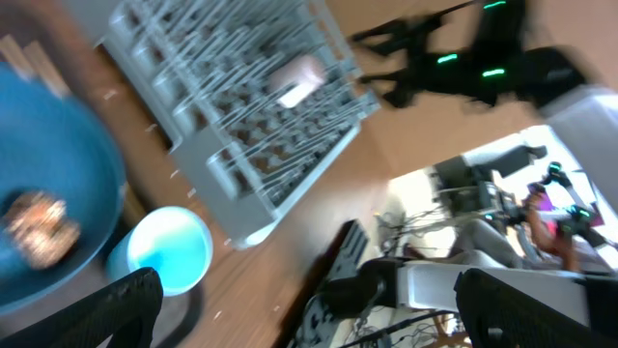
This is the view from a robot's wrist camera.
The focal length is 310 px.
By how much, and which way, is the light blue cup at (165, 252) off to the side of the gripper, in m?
0.156 metres left.

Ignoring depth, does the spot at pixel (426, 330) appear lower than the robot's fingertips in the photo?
Yes.

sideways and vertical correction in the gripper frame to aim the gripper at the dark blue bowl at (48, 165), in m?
0.258 metres left and 0.054 metres down.

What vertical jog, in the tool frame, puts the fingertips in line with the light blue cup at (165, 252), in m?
0.150 metres down.

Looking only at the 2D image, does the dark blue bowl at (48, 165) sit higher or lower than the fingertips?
Higher.

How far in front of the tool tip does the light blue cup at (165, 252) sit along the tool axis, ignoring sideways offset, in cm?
19.2 centimetres.

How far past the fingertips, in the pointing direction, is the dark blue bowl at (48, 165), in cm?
20.6 centimetres.

